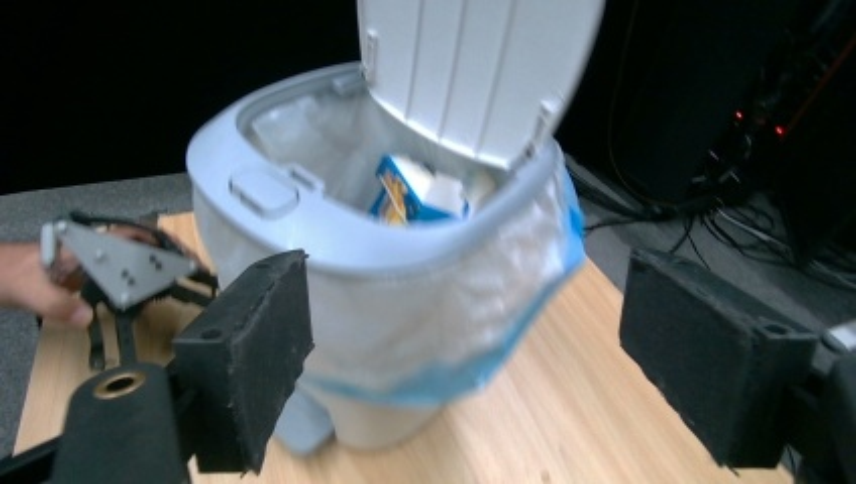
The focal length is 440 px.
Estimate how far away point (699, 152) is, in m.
1.489
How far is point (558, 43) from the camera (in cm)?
23.5
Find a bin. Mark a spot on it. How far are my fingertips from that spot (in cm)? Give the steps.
Where the fingertips would meet: pixel (462, 267), depth ≈ 11.2 cm
Bin: pixel (433, 289), depth ≈ 20.9 cm
Ahead = object depth - fingertip depth = 20.9 - 11.2 = 9.7 cm
Right of the fingertips ≈ -0.6 cm
Down from the fingertips ≈ 1.6 cm
Distance = √(ahead² + right² + down²) = √(9.7² + (-0.6)² + 1.6²) = 9.8 cm
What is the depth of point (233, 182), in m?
0.215
